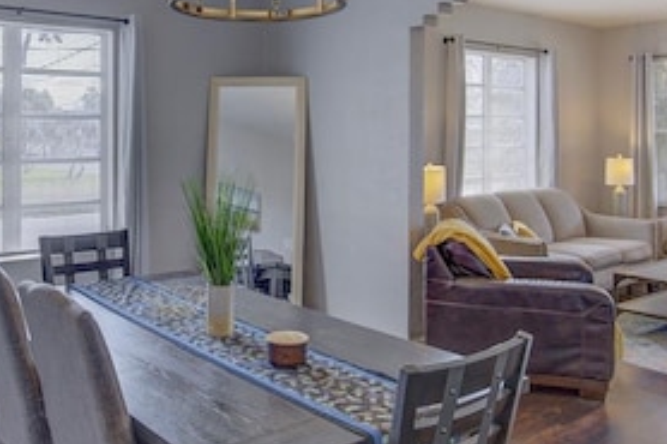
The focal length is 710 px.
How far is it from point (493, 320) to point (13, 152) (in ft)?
9.91

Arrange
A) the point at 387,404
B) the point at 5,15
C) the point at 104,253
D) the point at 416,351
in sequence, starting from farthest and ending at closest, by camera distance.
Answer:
the point at 5,15 → the point at 104,253 → the point at 416,351 → the point at 387,404

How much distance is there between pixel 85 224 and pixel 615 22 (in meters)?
5.88

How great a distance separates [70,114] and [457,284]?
2.64m

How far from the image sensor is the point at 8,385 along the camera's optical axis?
2.16 meters

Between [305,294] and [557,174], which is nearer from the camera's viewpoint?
[305,294]

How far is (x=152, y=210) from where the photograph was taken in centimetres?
478

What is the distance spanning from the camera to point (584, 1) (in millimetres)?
6312

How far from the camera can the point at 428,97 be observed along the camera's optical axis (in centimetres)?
612

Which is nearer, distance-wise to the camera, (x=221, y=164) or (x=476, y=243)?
(x=476, y=243)

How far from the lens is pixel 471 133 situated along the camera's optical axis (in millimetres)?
6802

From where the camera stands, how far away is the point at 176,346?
93.7 inches

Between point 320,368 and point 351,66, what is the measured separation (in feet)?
9.53

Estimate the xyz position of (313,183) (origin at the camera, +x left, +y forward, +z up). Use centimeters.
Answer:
(16, 505, 29)

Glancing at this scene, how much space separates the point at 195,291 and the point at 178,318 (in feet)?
1.27

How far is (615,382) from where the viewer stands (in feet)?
14.2

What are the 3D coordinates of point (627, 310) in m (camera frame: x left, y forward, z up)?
(-2.00, 5.19, -0.57)

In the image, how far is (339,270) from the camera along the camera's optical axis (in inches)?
194

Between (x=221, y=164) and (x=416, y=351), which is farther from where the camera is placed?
(x=221, y=164)

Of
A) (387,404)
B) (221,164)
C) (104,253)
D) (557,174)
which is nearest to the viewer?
(387,404)

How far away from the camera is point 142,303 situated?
2.85 m

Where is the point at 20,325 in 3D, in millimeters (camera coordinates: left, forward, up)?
(913, 2035, -293)

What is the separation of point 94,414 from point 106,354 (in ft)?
0.47
